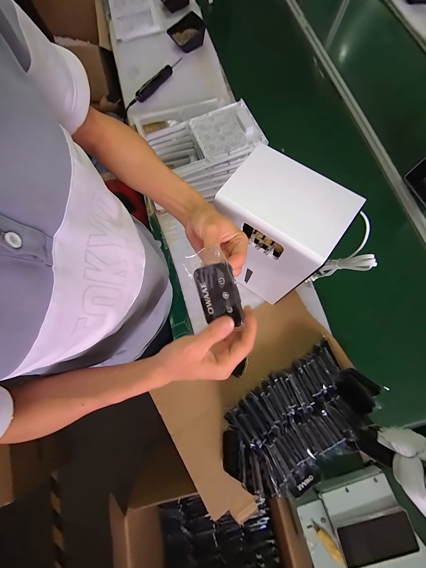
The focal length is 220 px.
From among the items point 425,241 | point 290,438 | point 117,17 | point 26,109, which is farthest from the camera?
point 117,17

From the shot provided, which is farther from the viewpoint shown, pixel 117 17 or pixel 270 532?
pixel 117 17

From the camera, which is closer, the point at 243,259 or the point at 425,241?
the point at 243,259

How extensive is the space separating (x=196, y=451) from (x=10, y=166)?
2.056 feet

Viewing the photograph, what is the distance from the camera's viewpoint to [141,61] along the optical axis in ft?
3.303

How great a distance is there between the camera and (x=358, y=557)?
0.467 meters

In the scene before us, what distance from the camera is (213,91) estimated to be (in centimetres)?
88.2

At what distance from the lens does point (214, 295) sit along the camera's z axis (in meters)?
0.290

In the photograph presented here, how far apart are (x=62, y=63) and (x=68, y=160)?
0.486 feet

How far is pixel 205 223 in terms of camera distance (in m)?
0.308

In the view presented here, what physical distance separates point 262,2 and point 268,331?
62.96 inches

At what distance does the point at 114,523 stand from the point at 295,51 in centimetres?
202.9

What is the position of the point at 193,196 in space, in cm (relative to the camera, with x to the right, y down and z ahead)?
(-3.1, -13.8, 34.9)

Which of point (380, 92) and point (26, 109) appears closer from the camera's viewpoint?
point (26, 109)

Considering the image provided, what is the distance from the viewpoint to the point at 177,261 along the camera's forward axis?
70.7cm

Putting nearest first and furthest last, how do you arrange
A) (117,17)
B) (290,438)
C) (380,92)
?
(290,438) → (117,17) → (380,92)

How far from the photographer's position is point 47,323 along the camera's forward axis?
0.199m

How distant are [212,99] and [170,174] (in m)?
0.701

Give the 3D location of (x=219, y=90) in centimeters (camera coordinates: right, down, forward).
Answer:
(2.6, -79.5, 90.7)

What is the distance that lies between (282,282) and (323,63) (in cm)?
118.0

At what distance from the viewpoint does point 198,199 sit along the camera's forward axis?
1.135ft

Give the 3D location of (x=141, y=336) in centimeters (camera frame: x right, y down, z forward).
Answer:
(-14.8, 10.8, 45.5)

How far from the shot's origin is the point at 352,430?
20.30 inches
